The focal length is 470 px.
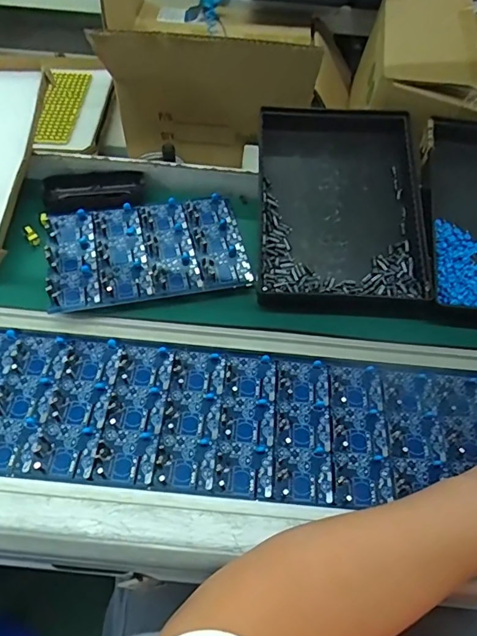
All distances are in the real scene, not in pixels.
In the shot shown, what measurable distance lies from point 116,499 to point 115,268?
0.722 ft

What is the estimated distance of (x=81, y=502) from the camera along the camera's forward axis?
35.8 cm

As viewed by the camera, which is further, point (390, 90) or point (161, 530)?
point (390, 90)

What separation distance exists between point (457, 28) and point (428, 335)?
43.3 cm

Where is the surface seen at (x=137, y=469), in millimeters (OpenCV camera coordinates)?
(-82, 124, 387)

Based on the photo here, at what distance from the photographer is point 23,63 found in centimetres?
54.5

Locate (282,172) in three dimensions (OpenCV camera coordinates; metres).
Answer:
(0.050, -0.163, 0.531)

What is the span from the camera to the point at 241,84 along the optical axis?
25.18 inches

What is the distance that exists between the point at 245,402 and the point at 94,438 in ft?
0.438

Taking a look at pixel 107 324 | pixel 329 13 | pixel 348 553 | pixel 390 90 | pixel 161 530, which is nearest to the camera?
pixel 348 553

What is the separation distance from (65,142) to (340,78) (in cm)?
48.1

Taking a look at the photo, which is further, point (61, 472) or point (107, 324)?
point (107, 324)

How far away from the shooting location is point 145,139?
2.411ft

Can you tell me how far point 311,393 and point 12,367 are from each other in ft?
0.901

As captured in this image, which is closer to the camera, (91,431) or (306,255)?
(91,431)

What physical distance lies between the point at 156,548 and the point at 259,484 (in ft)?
0.306

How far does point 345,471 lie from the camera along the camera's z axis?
1.295ft

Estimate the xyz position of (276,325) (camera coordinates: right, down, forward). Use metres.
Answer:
(0.038, 0.008, 0.466)

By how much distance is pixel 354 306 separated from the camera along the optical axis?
467 millimetres

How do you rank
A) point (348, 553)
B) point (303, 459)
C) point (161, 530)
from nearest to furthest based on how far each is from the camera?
1. point (348, 553)
2. point (161, 530)
3. point (303, 459)

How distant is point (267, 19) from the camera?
0.826 meters

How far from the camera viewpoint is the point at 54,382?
0.426 metres

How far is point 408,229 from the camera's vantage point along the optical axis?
1.667ft
